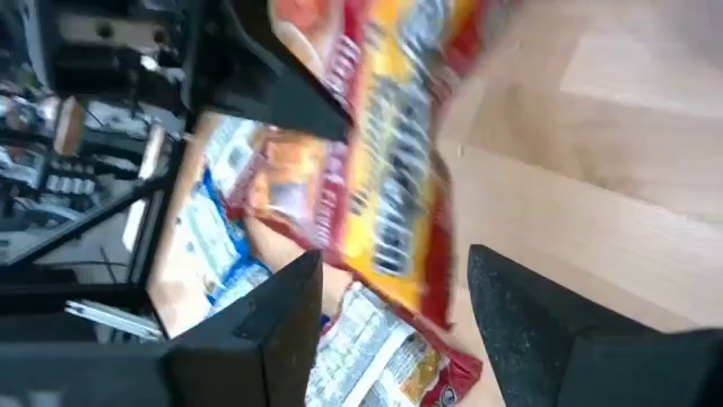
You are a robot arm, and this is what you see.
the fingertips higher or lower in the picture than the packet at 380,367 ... higher
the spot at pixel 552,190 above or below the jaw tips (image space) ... above
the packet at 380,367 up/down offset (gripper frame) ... 0.139 m down
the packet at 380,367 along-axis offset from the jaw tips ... 0.100 m
